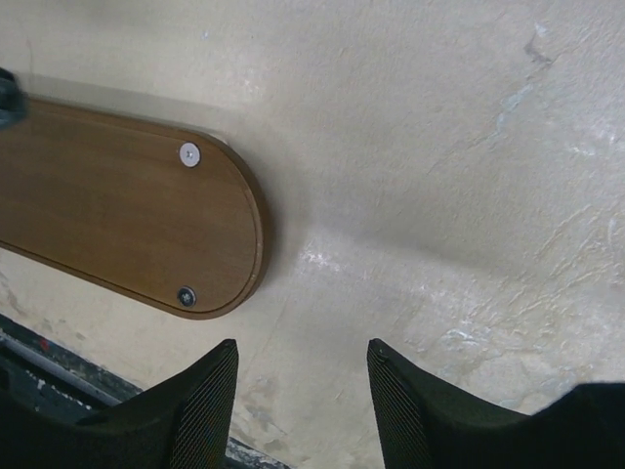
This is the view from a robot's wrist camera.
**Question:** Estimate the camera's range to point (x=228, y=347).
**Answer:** Estimated at 127 millimeters.

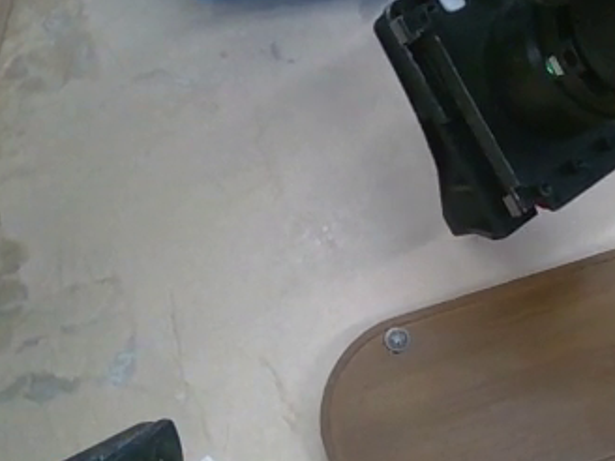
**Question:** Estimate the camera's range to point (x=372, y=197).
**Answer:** Estimated at 440 millimeters.

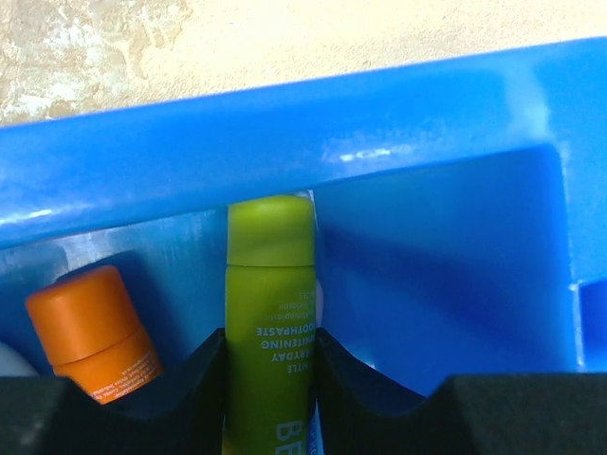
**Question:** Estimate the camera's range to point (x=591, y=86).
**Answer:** Estimated at 53 millimeters.

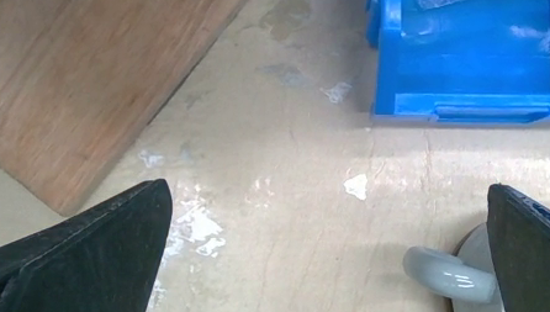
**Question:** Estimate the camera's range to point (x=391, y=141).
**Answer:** Estimated at 378 millimeters.

